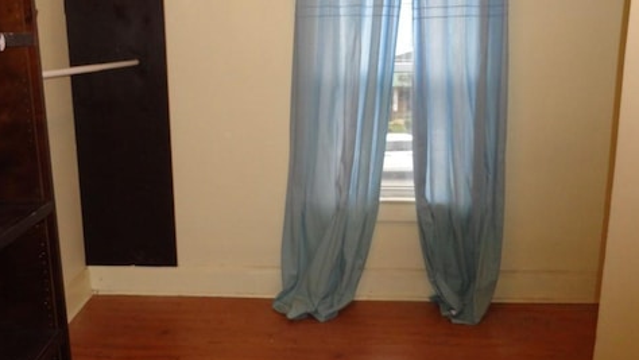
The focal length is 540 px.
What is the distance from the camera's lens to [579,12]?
2517 mm

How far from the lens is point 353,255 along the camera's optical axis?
2.64 meters

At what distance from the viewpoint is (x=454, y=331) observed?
258 centimetres

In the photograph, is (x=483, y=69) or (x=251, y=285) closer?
(x=483, y=69)

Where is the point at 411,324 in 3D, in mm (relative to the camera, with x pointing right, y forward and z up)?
(436, 2636, -685)

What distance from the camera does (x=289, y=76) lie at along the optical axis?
102 inches

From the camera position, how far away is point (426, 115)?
2.50m

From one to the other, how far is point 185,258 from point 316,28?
4.45ft

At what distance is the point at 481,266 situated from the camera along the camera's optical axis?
2625 mm

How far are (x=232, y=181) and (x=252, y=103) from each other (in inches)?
16.3

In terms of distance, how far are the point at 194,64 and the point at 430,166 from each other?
1231 mm

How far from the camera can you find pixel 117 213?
2.71 metres

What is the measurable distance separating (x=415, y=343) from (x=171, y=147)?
148 cm

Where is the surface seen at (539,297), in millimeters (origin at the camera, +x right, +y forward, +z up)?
(1122, 2864, -597)

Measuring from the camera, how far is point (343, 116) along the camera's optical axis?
97.8 inches

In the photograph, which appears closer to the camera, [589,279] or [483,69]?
[483,69]

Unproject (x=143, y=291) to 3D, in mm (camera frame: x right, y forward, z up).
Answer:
(-935, 2835, -593)

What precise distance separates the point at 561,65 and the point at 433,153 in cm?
73

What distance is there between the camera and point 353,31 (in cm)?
240

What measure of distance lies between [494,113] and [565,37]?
511 millimetres
